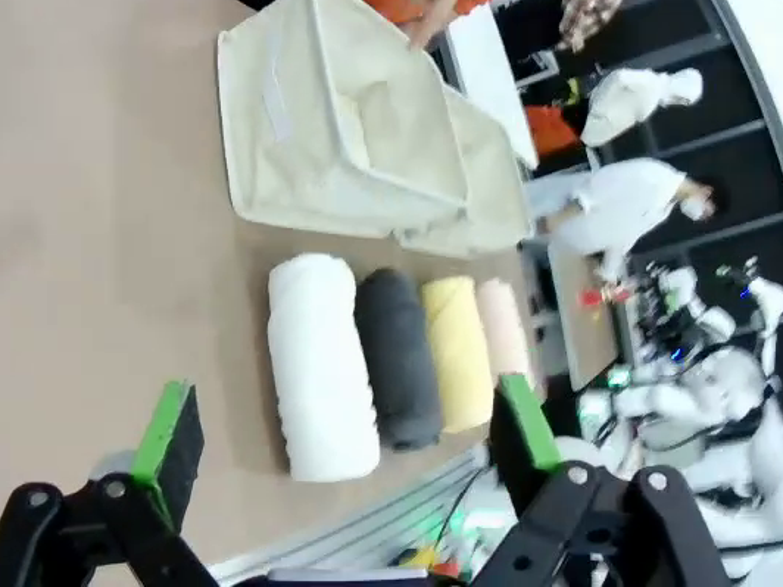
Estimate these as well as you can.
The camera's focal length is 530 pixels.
A ruler laid along the white terry cloth towel roll located at [318, 365] would read about 0.20 m.
Width-wise, the white terry cloth towel roll located at [318, 365] comes in at 0.08 m.
The dark grey towel located at [390, 314] has a depth from the camera of 0.58 m.
When the white terry cloth towel roll located at [318, 365] and the yellow towel located at [455, 328] are compared by distance to the camera, the closer is the white terry cloth towel roll.
